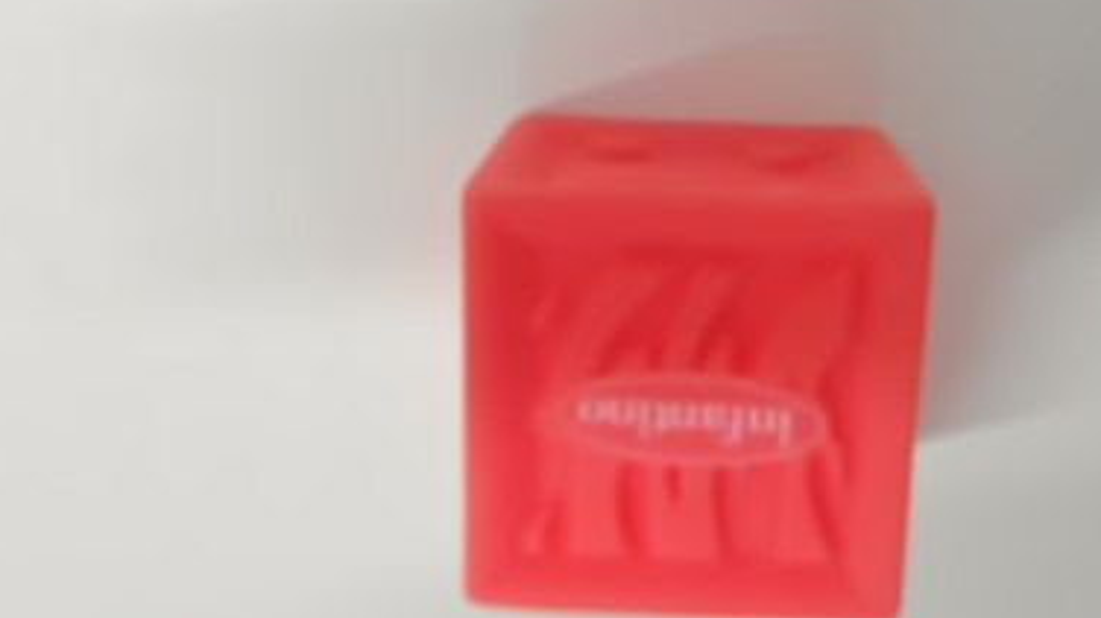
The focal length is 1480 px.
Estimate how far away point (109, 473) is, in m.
0.236
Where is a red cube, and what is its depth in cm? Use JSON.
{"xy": [698, 294], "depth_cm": 17.2}
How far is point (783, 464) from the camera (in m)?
0.177
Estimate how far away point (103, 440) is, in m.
0.234
